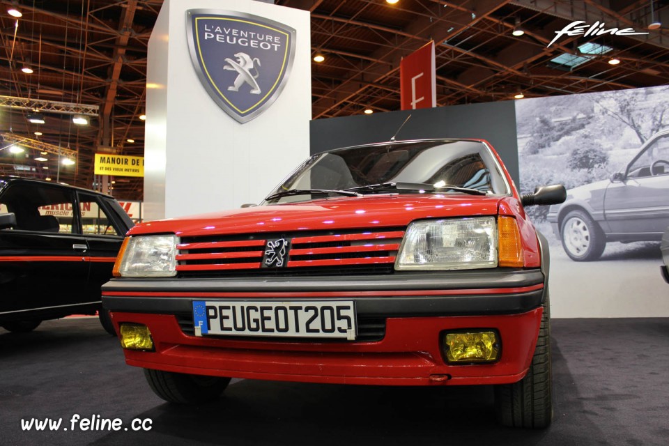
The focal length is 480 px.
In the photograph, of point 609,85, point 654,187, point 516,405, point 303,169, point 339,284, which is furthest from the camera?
point 609,85

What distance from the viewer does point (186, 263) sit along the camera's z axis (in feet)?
5.41

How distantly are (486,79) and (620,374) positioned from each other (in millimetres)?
13847

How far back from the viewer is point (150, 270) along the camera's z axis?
1.71m

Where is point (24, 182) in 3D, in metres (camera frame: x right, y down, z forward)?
(-2.22, -0.29, 3.44)

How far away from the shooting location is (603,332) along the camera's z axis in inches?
155

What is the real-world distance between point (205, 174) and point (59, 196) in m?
1.47

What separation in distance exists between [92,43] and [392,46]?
735cm

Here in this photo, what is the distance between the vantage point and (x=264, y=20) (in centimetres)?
527

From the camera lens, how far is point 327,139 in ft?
18.7

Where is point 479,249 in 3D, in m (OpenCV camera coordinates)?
(0.41, 0.08, 1.38)

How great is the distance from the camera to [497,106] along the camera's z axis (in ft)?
17.5

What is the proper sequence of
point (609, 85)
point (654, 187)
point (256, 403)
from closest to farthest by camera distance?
point (256, 403), point (654, 187), point (609, 85)

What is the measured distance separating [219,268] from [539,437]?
121 cm

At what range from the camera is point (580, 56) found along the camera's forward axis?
13242mm

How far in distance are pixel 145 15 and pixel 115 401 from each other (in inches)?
437

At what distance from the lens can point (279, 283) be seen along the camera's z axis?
1.43 meters

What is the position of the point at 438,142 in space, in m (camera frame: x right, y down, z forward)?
(0.53, -0.41, 2.43)

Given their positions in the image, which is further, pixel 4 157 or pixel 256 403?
pixel 4 157

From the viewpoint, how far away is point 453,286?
4.30ft

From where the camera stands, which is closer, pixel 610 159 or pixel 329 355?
pixel 329 355

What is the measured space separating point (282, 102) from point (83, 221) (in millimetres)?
2490

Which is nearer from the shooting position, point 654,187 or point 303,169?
point 303,169
